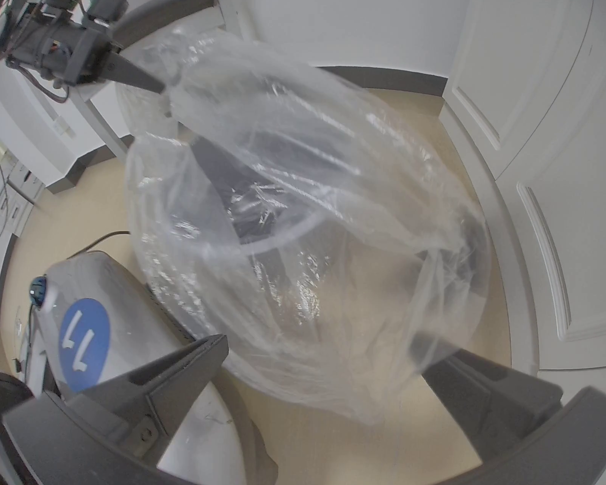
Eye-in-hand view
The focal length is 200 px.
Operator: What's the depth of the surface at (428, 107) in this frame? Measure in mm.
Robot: ~581 mm
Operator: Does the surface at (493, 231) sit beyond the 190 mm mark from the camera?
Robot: Yes
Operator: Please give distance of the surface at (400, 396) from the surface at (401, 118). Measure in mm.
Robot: ~779 mm
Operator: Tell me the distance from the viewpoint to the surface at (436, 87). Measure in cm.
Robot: ~57.8 cm
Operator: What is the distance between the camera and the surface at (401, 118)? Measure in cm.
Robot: ~55.6 cm
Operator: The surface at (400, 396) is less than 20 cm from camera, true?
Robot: No
